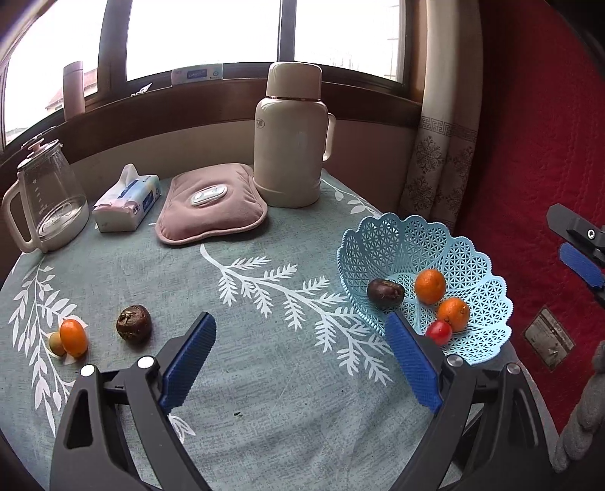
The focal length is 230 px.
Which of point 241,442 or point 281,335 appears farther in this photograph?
point 281,335

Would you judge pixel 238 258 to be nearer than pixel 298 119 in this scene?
Yes

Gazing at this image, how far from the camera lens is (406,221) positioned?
0.949 feet

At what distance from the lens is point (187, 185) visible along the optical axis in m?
0.366

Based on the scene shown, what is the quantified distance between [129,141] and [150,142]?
5.6cm

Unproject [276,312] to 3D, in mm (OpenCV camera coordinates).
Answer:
(-23, 64, 227)

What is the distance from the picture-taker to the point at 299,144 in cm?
33.5

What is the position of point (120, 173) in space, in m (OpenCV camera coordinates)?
(-0.444, -0.189, 0.426)

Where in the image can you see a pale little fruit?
(55, 343)

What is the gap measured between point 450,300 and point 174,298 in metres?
0.301

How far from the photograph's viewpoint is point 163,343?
18.4cm

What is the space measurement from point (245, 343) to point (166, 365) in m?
0.137

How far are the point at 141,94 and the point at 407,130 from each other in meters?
0.870

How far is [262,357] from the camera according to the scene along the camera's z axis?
188 mm

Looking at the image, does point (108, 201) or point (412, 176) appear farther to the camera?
point (412, 176)

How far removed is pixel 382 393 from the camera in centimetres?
16.3

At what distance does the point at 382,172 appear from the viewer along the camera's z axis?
2.648 ft

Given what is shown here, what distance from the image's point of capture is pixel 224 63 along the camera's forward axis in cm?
48.4
